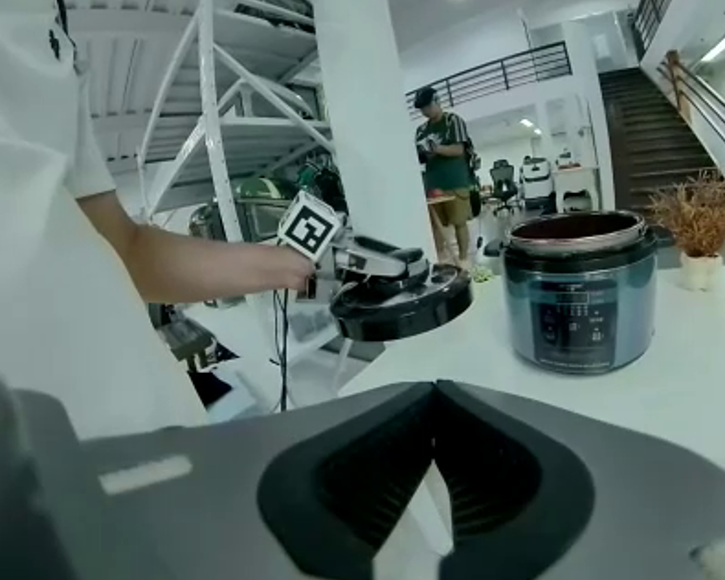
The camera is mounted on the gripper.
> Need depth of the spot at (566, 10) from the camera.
~304.6cm.
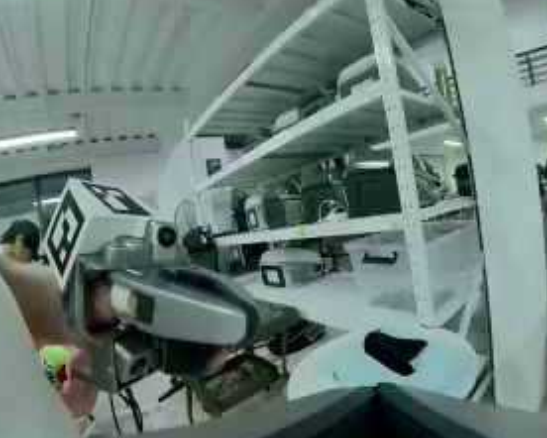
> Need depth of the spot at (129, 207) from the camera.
~26.0cm.
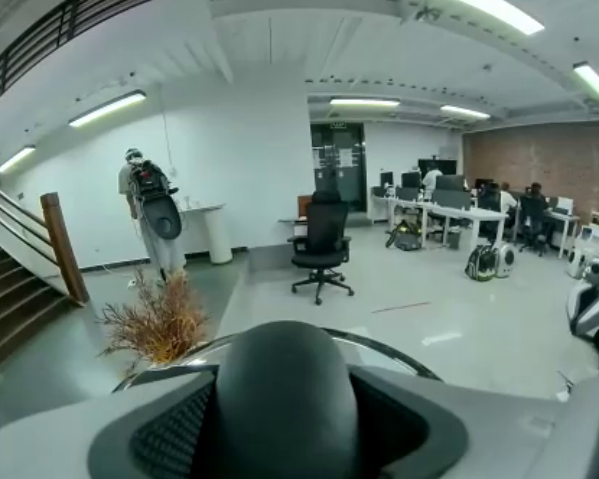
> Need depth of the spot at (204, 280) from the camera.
~217.9cm.
